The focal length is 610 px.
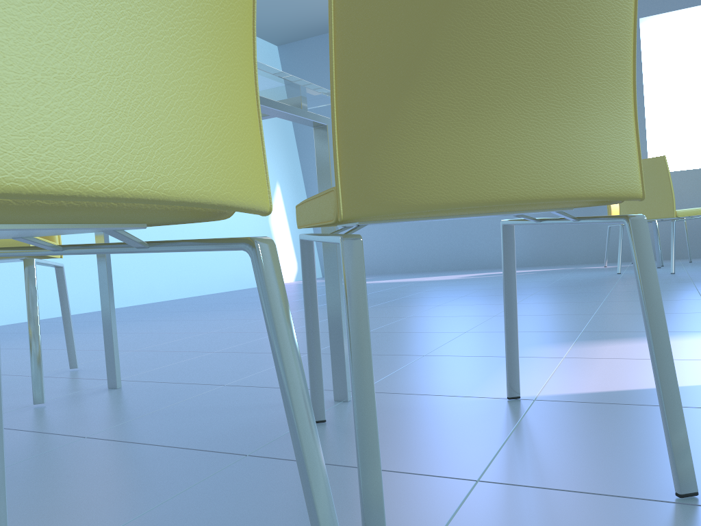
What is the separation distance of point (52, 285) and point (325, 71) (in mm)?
3638

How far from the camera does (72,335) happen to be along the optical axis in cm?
176

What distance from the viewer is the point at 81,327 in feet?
10.0

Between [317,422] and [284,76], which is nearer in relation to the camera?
[284,76]

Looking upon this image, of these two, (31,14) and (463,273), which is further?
(463,273)

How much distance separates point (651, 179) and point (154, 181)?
3.87m

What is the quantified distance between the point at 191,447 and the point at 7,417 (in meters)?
0.55

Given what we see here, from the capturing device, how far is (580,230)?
17.2 ft

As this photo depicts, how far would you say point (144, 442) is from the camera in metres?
1.02

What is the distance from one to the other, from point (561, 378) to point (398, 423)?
421mm

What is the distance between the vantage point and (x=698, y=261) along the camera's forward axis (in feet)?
14.8

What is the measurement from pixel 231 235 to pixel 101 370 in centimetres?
353

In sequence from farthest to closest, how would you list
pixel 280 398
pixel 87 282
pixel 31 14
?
pixel 87 282, pixel 280 398, pixel 31 14

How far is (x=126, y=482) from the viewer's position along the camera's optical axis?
839 millimetres

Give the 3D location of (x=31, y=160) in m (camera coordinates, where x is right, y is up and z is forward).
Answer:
(-0.14, 0.05, 0.27)

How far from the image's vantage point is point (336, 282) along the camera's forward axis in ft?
3.87

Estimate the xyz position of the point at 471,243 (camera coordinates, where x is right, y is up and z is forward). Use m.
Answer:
(1.13, 0.18, 5.67)

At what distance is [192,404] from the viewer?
4.13ft

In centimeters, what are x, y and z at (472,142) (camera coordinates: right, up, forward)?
(13, 13, 65)

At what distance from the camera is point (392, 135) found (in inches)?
25.3

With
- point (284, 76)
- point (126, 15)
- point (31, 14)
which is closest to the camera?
point (31, 14)

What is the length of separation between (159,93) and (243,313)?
2.85 metres

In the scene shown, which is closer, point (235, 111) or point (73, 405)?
point (235, 111)
